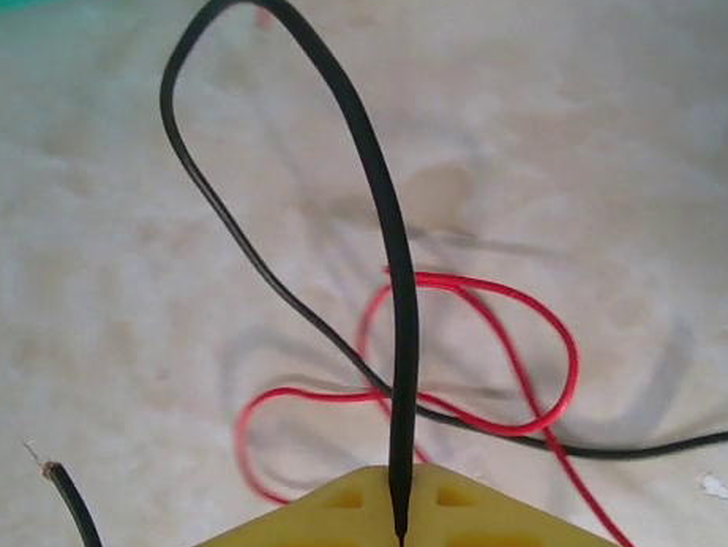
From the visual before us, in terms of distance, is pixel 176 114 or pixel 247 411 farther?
pixel 176 114

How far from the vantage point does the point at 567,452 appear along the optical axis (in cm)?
19.8

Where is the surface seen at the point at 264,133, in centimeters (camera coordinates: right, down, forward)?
(-4.2, -5.9, 26.5)

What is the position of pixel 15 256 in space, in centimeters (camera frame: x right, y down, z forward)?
(-20.0, -1.0, 36.2)

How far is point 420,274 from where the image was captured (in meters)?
0.224

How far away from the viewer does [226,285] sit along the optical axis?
0.276 metres

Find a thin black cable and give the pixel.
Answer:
[365, 147]

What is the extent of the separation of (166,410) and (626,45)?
0.804 ft

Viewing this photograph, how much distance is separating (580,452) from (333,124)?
15.0 cm

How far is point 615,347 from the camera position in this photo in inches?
7.50

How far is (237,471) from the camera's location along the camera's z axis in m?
0.273

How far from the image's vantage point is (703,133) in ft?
0.582

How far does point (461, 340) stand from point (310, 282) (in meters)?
0.069

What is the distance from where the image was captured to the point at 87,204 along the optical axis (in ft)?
1.072

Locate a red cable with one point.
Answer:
(525,339)

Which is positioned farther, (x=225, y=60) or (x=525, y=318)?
(x=225, y=60)

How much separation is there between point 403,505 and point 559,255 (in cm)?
14.0

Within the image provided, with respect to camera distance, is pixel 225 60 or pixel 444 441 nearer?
pixel 444 441

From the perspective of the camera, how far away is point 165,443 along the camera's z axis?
29.6 centimetres
